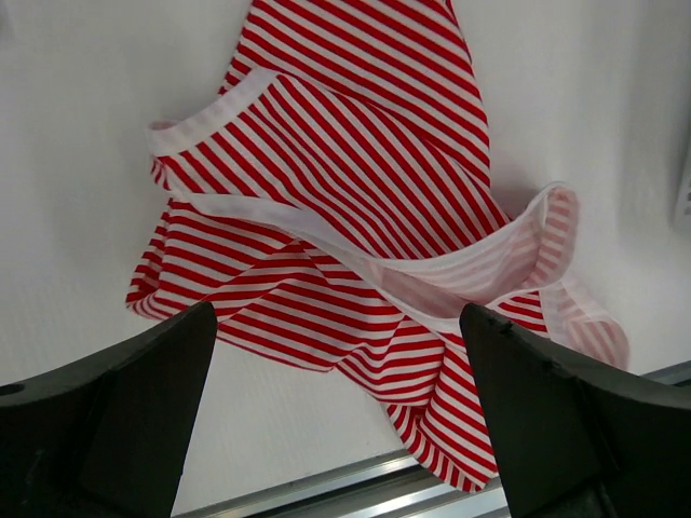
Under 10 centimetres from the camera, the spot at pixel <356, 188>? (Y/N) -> N
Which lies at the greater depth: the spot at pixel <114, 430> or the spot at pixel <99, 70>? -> spot at pixel <99, 70>
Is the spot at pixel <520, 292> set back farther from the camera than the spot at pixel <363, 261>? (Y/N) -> Y
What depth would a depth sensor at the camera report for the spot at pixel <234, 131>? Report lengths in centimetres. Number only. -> 24
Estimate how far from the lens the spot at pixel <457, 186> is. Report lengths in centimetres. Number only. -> 26
